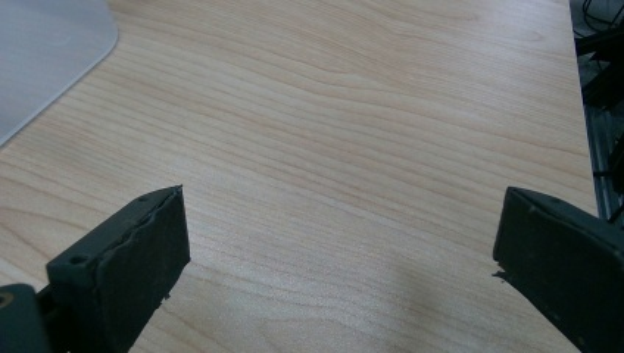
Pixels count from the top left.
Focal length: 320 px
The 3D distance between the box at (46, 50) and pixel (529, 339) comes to twenty-four centimetres.
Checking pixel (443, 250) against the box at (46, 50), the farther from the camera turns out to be the box at (46, 50).
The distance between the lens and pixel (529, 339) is eleven centimetres.
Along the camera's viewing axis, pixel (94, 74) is sixteen centimetres out.
